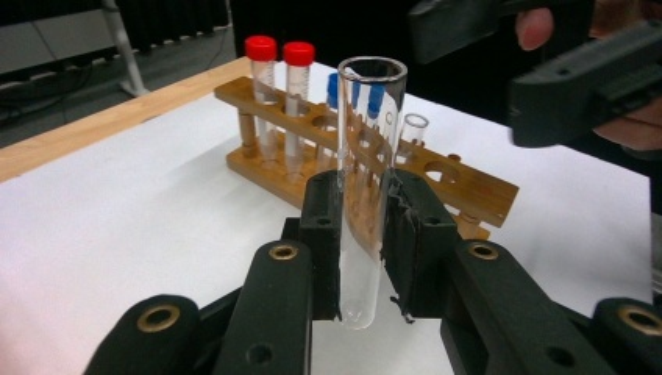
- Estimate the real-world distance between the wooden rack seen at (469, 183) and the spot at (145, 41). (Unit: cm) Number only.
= 229.9
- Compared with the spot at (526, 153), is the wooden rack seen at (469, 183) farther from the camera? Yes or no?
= no
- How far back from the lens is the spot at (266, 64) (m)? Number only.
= 0.246
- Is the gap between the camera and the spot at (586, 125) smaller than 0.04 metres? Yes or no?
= no
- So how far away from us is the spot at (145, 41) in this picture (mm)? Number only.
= 1985
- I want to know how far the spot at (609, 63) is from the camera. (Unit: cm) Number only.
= 8.7
